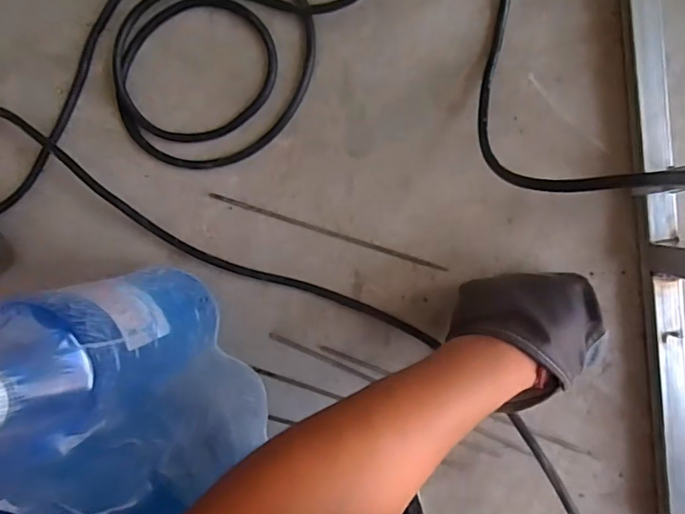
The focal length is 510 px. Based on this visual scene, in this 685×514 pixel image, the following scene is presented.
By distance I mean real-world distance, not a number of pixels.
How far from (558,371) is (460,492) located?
21.1cm

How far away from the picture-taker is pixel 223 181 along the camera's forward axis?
518 millimetres

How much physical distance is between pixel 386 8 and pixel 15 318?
404 mm

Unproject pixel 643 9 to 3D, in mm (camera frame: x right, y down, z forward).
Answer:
(257, -210, 426)

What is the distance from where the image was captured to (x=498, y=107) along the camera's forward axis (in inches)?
18.60

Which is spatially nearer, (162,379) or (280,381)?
(162,379)

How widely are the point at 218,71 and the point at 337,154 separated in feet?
0.470

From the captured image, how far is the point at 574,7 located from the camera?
460mm

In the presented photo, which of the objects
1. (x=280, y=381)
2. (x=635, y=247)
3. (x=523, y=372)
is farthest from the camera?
(x=280, y=381)

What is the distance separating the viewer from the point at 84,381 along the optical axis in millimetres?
319

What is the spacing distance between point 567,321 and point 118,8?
50.8cm

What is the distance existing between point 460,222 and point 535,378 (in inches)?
7.02

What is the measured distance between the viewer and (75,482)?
0.325 meters

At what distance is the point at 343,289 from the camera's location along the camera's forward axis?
512 millimetres

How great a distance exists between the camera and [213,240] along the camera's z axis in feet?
1.708

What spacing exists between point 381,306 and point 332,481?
254 millimetres

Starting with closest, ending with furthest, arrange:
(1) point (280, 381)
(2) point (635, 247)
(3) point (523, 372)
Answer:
1. (3) point (523, 372)
2. (2) point (635, 247)
3. (1) point (280, 381)

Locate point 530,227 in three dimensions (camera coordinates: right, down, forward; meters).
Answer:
(0.181, -0.029, 0.483)

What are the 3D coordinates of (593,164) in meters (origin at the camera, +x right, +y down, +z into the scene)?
(0.231, -0.085, 0.462)

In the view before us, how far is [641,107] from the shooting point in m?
0.433

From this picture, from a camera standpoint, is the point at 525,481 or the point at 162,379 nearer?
the point at 162,379

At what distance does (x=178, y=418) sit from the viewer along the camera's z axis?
15.36 inches
